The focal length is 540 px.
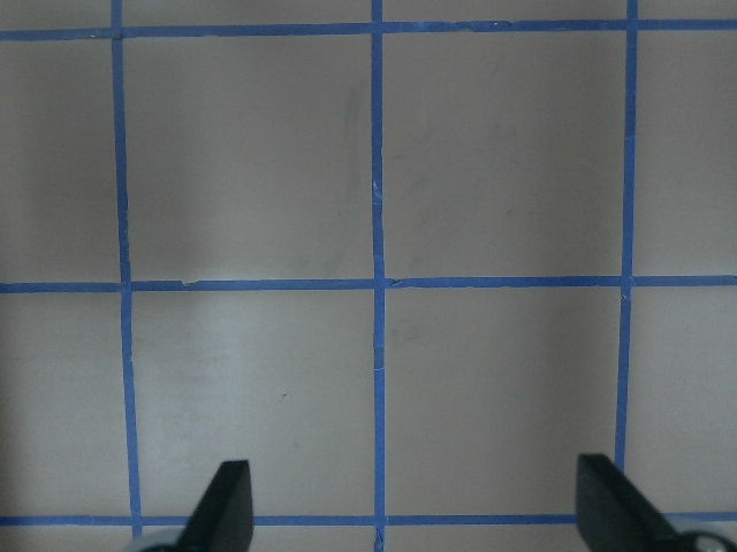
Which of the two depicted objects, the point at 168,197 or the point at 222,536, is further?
the point at 168,197

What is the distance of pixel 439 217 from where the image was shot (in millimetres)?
515

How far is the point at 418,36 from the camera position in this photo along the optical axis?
500 mm

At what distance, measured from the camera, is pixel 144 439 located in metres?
0.535

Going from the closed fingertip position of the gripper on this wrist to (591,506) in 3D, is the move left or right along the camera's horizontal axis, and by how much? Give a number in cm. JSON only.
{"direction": "right", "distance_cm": 4.4}

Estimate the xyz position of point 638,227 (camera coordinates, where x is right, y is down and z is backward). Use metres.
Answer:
(0.257, -0.047, -0.514)

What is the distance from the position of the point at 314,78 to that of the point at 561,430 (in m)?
0.418

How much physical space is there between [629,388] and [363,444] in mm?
268

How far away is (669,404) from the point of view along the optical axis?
52.8 cm

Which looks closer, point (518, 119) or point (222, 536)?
point (222, 536)

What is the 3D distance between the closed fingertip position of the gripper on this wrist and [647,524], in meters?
0.068

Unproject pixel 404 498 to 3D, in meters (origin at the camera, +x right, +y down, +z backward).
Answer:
(0.034, 0.224, -0.538)

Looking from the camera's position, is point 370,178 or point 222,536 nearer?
point 222,536

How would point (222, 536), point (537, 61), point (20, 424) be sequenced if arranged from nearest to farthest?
point (222, 536), point (537, 61), point (20, 424)

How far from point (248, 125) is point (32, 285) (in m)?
0.263

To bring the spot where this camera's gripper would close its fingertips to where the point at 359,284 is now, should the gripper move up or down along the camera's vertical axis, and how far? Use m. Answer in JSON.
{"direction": "up", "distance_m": 0.049}

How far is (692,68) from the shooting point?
0.501m

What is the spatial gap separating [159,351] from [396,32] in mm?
382

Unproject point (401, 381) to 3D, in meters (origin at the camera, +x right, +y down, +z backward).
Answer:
(0.030, 0.104, -0.528)

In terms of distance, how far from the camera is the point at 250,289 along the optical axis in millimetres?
521

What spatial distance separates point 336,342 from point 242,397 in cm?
10.9

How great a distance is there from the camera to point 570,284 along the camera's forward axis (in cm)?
51.9

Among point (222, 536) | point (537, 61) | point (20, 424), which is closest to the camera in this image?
point (222, 536)

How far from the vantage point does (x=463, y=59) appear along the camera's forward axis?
1.646 feet

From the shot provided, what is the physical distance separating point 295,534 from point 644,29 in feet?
1.956

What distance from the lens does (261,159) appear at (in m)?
0.511

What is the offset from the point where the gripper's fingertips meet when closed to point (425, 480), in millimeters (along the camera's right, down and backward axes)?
(43, 147, -376)
